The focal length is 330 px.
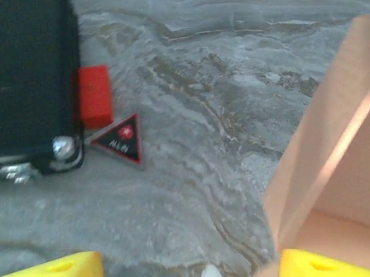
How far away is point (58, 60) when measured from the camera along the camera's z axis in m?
0.305

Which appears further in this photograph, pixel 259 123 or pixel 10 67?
pixel 259 123

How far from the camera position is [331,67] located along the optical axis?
0.502ft

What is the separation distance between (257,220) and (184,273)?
3.51 inches

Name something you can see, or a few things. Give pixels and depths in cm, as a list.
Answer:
- small red block (94, 95): 33.3 cm
- triangular sticker (121, 139): 34.0 cm

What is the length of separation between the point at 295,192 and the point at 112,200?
223 millimetres

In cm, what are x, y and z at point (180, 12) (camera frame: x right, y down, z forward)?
(-0.5, -16.1, 42.0)

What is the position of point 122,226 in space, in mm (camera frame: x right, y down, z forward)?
(-60, 86, 314)

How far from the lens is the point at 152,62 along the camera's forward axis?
38.9 centimetres

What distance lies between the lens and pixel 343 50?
0.483ft

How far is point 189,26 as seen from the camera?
41.2 cm

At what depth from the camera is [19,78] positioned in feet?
0.964

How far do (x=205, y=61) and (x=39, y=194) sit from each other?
23.7 centimetres

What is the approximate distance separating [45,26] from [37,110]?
0.093 meters

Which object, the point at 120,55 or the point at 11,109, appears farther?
the point at 120,55

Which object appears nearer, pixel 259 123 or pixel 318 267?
pixel 318 267

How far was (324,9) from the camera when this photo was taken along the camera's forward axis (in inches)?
17.20

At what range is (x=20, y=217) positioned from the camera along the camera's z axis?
311 mm
